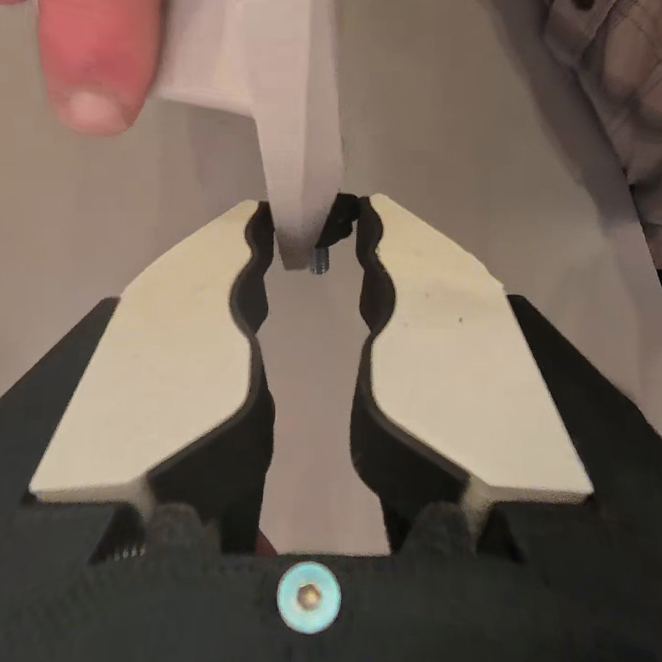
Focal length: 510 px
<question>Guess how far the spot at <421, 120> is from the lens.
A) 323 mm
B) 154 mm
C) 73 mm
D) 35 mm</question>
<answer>A)</answer>
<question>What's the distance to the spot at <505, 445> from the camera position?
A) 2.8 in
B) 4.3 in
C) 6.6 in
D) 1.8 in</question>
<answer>A)</answer>
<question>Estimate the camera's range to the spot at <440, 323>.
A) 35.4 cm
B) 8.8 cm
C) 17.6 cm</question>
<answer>B)</answer>
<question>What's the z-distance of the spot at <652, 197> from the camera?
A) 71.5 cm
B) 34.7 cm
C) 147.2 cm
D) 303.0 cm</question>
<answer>B)</answer>
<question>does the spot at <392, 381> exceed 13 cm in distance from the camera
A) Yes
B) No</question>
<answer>B)</answer>
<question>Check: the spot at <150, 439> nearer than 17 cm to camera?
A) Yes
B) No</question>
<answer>A)</answer>
